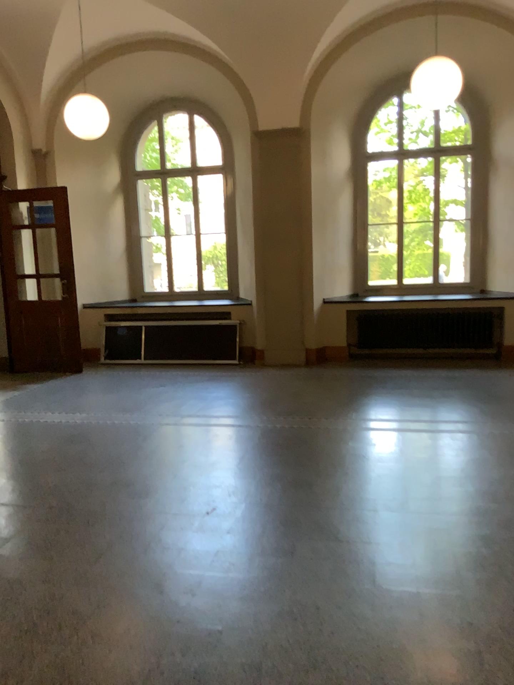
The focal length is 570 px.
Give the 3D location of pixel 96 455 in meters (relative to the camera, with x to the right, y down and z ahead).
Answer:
(-1.27, 0.95, 4.51)

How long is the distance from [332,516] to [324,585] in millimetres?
717

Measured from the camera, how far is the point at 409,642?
220 cm

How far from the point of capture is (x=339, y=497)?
356 centimetres

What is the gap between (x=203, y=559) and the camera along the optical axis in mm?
2883

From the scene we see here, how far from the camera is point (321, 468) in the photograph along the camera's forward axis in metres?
4.07

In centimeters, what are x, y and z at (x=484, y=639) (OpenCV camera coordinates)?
(89, 119, 221)

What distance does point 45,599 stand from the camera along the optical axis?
258 centimetres

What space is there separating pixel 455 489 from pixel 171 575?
1904 mm

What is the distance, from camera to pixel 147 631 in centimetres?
232

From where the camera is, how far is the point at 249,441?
4.73m

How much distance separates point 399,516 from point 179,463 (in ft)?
5.68

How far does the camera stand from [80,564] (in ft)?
9.42

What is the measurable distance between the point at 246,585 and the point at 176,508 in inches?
38.7

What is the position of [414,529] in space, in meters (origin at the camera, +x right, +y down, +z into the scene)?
(0.87, 1.07, 3.11)

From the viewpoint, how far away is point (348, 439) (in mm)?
4680
